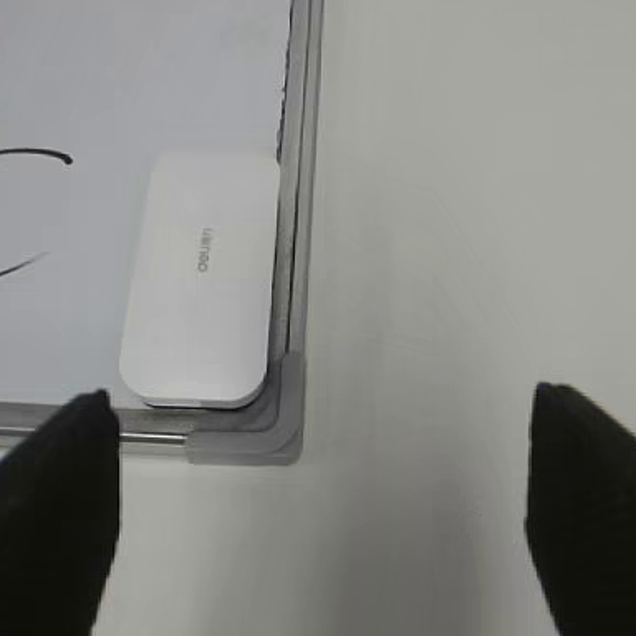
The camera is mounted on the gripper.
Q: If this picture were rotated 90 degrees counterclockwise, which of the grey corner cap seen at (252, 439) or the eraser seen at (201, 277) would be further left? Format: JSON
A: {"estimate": "the eraser"}
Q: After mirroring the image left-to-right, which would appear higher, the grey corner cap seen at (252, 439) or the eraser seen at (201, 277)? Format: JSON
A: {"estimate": "the eraser"}
